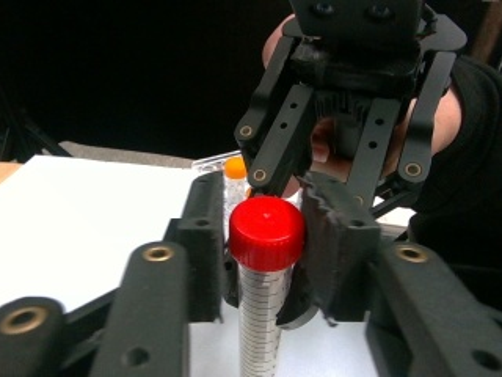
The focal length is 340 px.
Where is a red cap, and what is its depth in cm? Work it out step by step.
Pixel: (265, 242)
Edges: (229, 234), (303, 234)
Apparent size = 303 - 229 = 74 px
Physical size ≈ 1.9 cm
Distance from the camera = focal length × physical size / apparent size = 340 × 1.9 / 74 = 8.7 cm
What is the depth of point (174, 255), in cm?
6.6
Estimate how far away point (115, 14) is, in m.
1.018
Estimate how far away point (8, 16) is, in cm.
110.4
